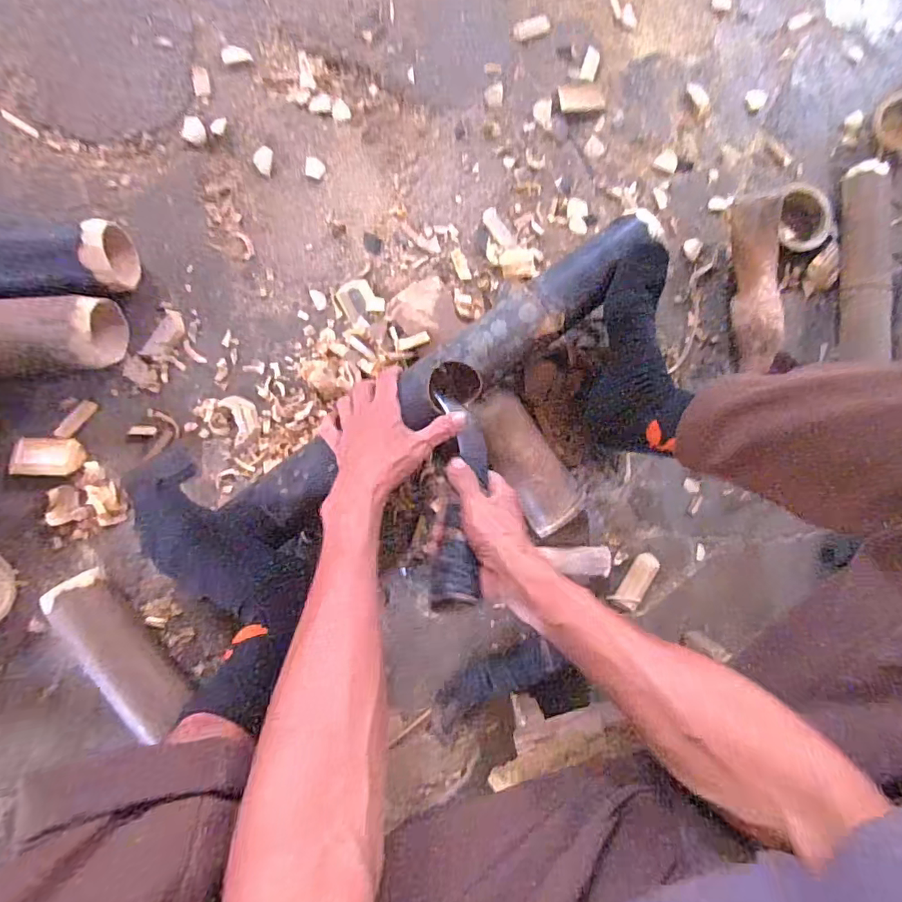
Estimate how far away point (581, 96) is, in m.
0.624
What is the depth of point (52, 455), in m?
0.511
